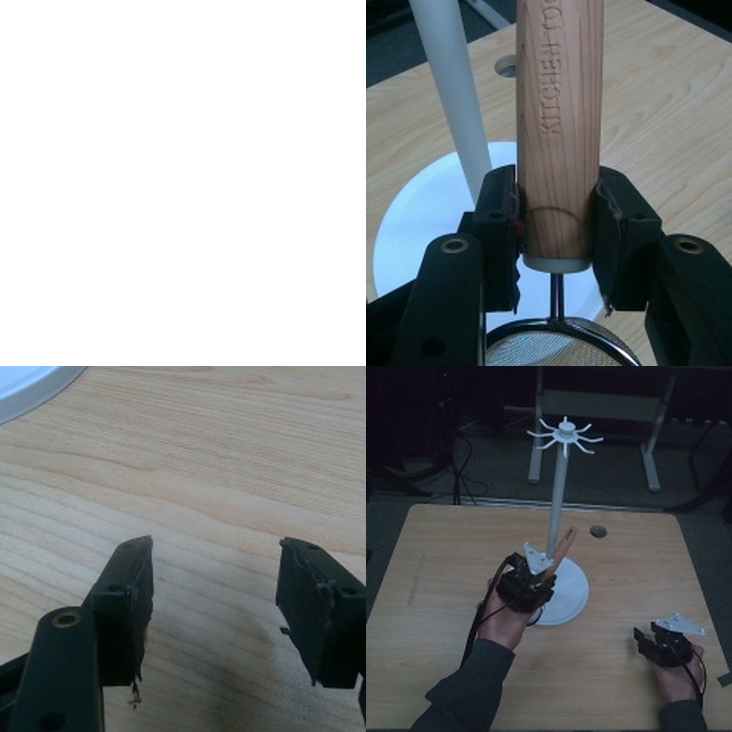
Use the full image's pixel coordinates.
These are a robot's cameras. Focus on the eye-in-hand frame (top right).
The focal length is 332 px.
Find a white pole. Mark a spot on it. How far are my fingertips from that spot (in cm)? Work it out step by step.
Where the fingertips would meet: at (549, 205), depth ≈ 11.4 cm
White pole: at (450, 98), depth ≈ 16.6 cm
Ahead = object depth − fingertip depth = 16.6 − 11.4 = 5.2 cm
Right of the fingertips ≈ -4.5 cm
Down from the fingertips ≈ -5.0 cm
Straight-line distance = √(ahead² + right² + down²) = √(5.2² + (-4.5)² + (-5.0)²) = 8.5 cm
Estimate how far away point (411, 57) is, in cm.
147.4
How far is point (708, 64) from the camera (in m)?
0.411
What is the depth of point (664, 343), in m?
0.071
